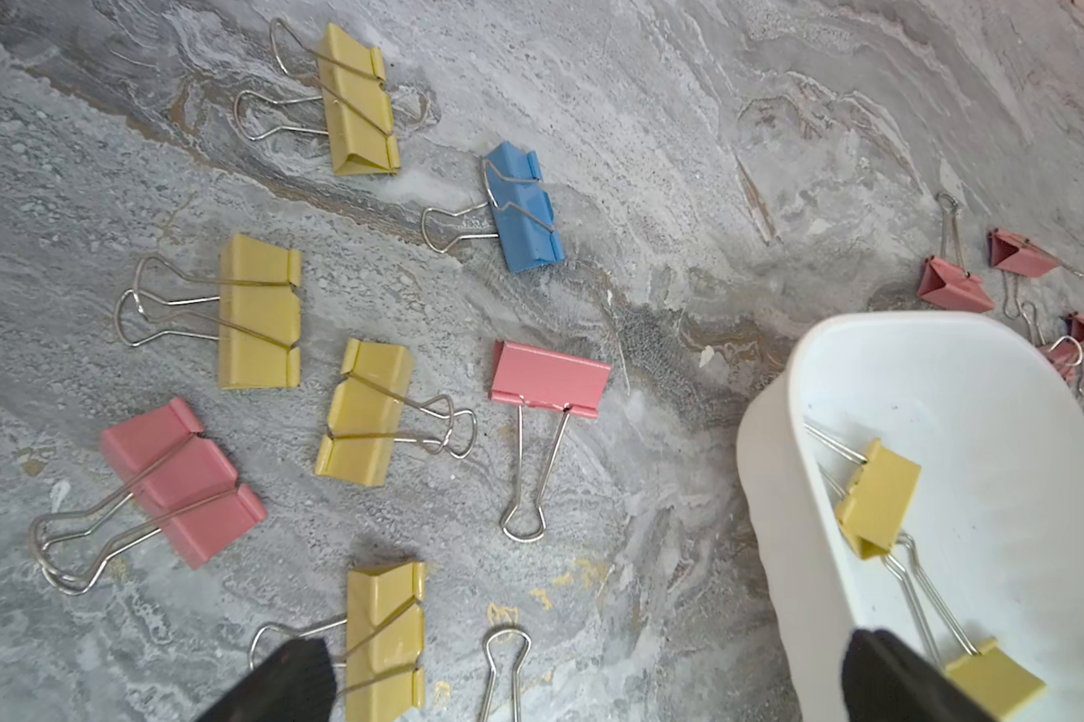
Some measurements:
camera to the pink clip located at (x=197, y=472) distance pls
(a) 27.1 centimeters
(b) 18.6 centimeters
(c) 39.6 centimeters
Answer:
b
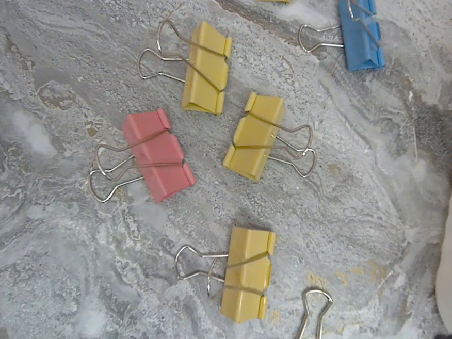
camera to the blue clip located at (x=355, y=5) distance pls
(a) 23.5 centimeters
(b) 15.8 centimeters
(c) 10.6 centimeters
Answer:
a
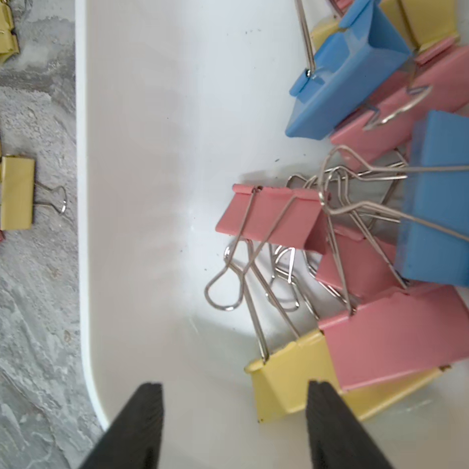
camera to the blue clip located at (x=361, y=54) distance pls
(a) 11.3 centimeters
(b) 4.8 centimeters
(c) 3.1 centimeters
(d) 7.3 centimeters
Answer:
a
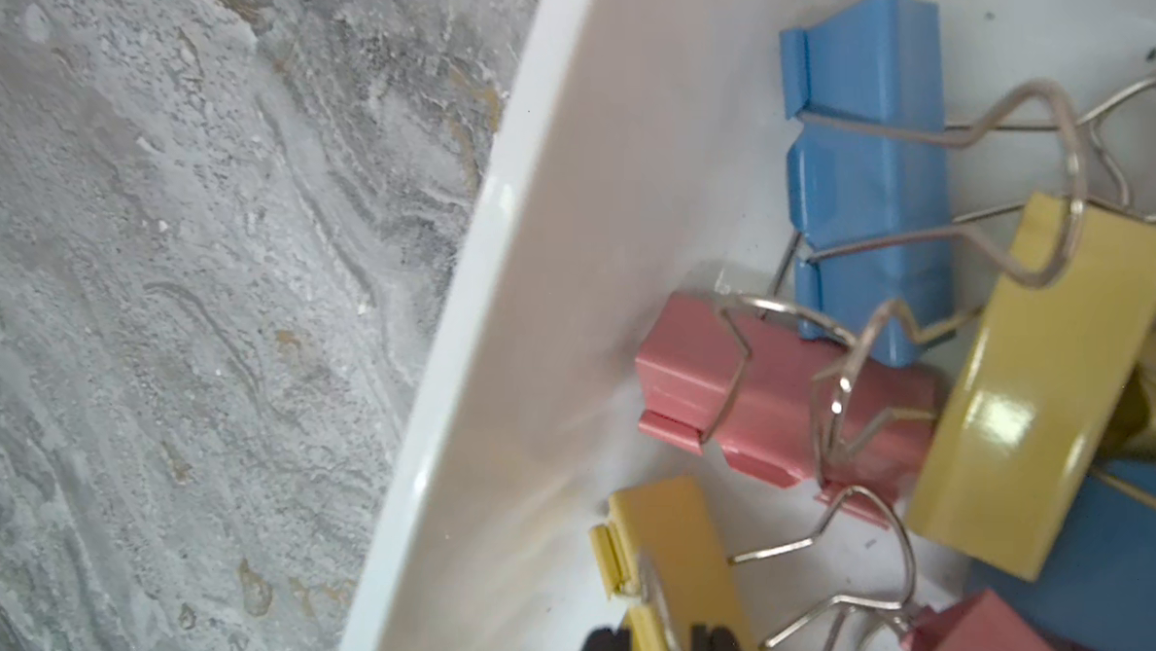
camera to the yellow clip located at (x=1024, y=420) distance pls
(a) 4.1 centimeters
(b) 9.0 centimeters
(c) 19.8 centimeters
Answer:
b
